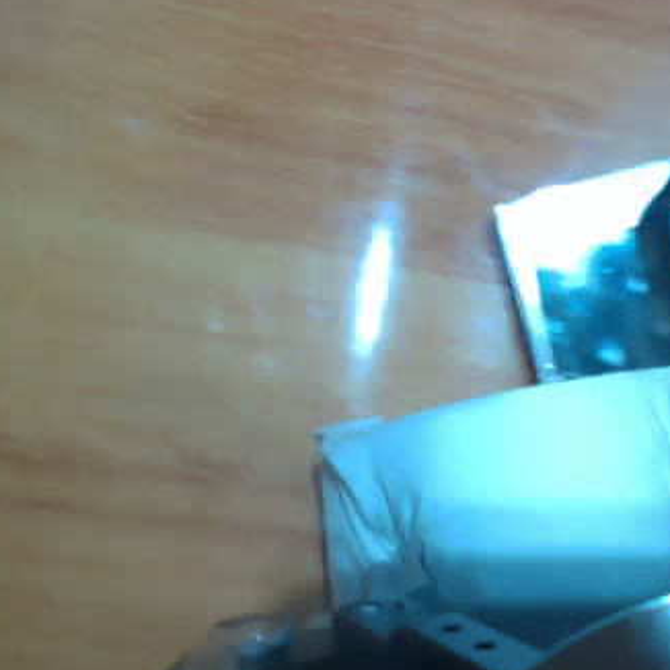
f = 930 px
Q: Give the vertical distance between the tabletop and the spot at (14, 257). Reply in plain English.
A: The spot at (14, 257) is 0.000 meters above the tabletop.
